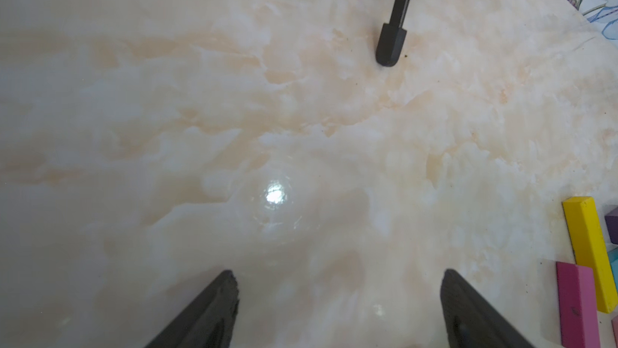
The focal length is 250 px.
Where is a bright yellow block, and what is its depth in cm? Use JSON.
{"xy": [580, 208], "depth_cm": 23.2}
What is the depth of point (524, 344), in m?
0.062
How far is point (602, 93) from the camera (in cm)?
35.7
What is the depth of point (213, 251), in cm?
9.7
